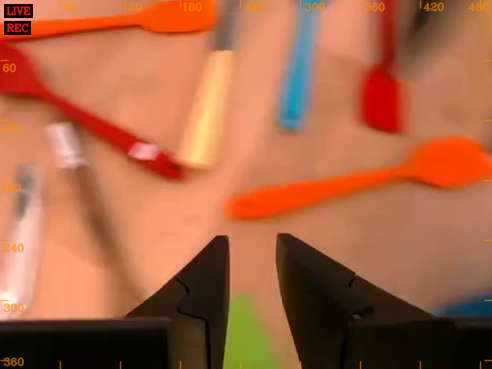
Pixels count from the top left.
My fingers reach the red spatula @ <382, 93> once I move 0.13m to the right, 0.04m up and 0.19m forward.
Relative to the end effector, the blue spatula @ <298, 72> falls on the right.
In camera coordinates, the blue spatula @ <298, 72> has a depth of 0.28m.
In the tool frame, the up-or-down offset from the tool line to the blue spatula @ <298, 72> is 0.05m up.
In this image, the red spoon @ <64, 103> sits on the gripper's left.
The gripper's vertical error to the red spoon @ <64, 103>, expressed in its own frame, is 0.03m up.
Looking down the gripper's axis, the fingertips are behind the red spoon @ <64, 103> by 0.16m.
